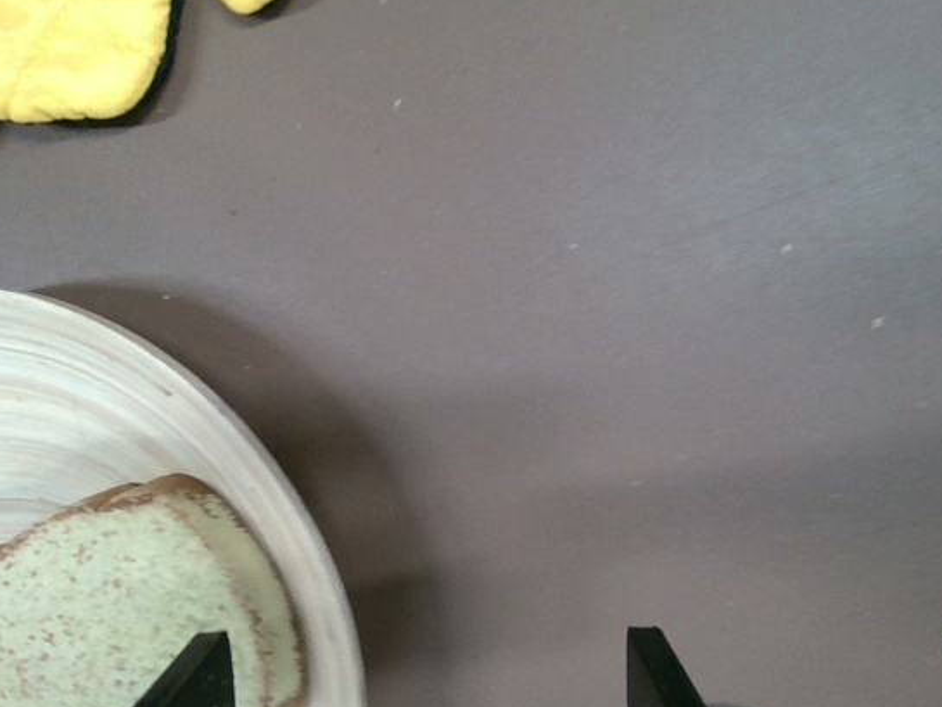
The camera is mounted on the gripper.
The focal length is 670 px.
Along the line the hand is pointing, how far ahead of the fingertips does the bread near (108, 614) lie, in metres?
0.075m forward.
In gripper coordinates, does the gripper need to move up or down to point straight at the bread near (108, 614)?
The gripper should go down.
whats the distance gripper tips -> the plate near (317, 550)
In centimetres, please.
My estimate: 7.7cm.
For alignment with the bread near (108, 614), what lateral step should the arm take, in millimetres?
Something like 121mm left.
